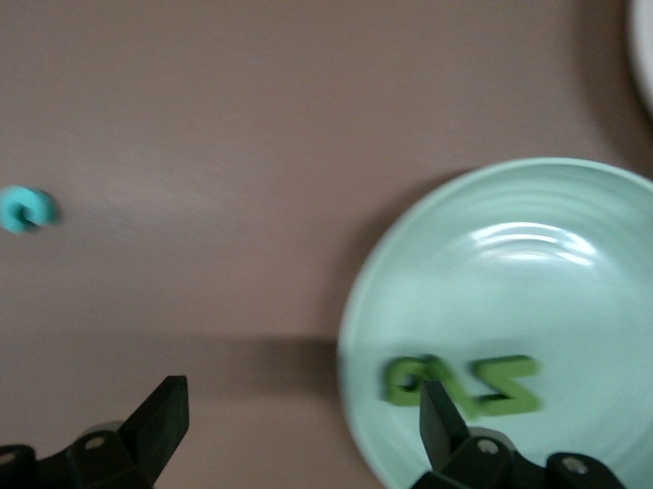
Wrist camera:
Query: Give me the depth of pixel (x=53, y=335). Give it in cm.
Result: 21.9
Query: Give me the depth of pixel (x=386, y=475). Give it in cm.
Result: 19.7
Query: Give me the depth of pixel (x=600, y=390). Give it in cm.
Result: 21.3
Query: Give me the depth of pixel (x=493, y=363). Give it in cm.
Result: 20.8
